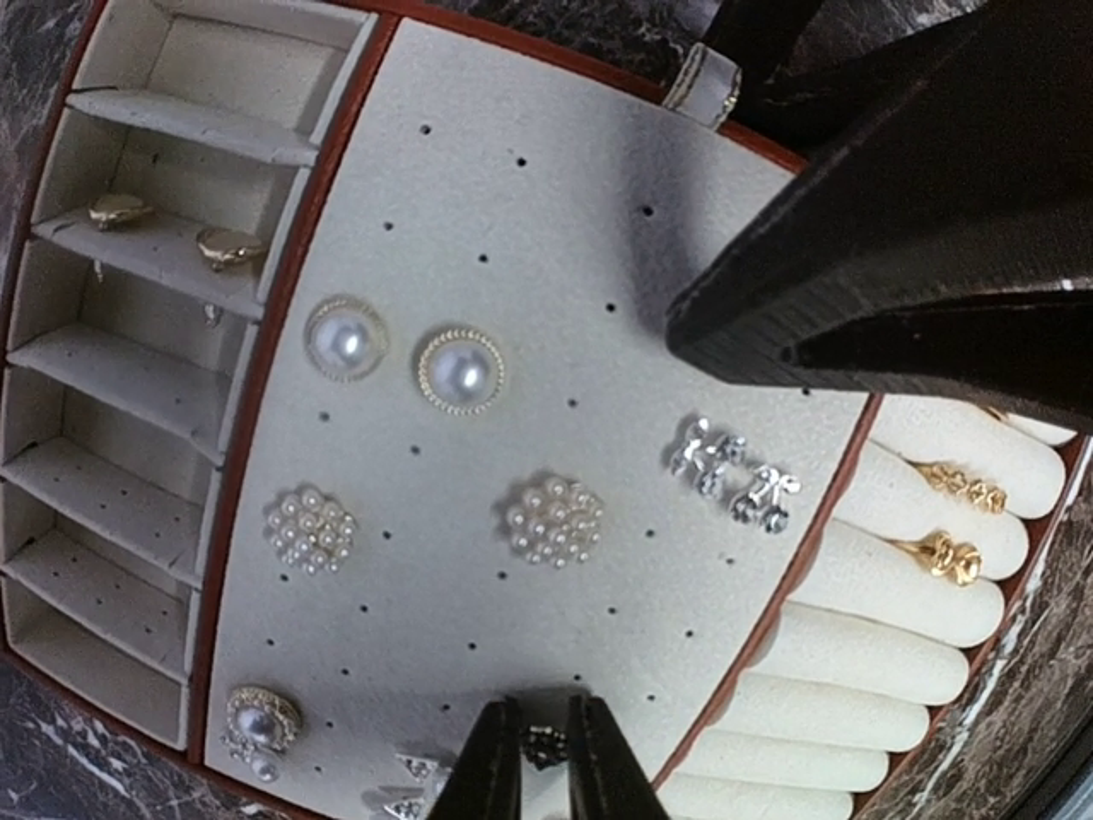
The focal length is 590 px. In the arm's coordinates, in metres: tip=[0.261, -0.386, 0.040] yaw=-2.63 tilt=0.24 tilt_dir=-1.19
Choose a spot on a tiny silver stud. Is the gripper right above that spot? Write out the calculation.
Tiny silver stud: pixel (545, 743)
Going straight down, the gripper lands at: (546, 723)
Offset right in the picture ≈ -0.001 m
Offset up in the picture ≈ -0.003 m
Picture right, in the arm's axes = (cos(yaw), sin(yaw)) = (cos(-2.63), sin(-2.63)) = (-0.872, -0.490)
Picture up, in the arm's axes = (-sin(yaw), cos(yaw)) = (0.490, -0.872)
Move = offset right * picture right + offset up * picture up = -0.001 * (-0.872, -0.490) + (-0.003) * (0.490, -0.872) = (-0.001, 0.003) m
Target = tip + move = (0.261, -0.386) + (-0.001, 0.003) = (0.260, -0.383) m
Length of the move = sqrt((-0.001)^2 + 0.003^2) = 0.003 m
Lined up (within 0.02 m)? 0.003 < 0.02, so yes
